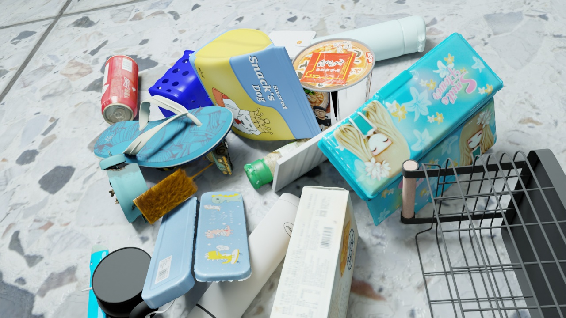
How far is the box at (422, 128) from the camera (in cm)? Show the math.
Edge pixels: (348, 184), (495, 73)
Actual span across the line of sight ≈ 22.8 cm
Span in pixels = √((495 − 348)² + (184 − 73)²) = 184 px
Focal length ≈ 410 px
Depth = focal length × actual span / span in pixels = 410 × 22.8 / 184 = 50.8 cm
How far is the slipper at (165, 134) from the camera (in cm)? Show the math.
Edge pixels: (94, 153), (232, 114)
Actual span across the line of sight ≈ 23.2 cm
Span in pixels = √((232 − 94)² + (153 − 114)²) = 143 px
Depth = focal length × actual span / span in pixels = 410 × 23.2 / 143 = 66.5 cm
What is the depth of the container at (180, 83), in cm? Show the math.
Edge pixels: (185, 50), (205, 106)
Actual span across the line of sight ≈ 11.2 cm
Span in pixels = √((205 − 185)² + (106 − 50)²) = 59 px
Depth = focal length × actual span / span in pixels = 410 × 11.2 / 59 = 77.8 cm
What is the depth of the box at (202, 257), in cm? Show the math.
Edge pixels: (239, 193), (150, 308)
Actual span across the line of sight ≈ 18.8 cm
Span in pixels = √((239 − 150)² + (308 − 193)²) = 145 px
Depth = focal length × actual span / span in pixels = 410 × 18.8 / 145 = 53.2 cm
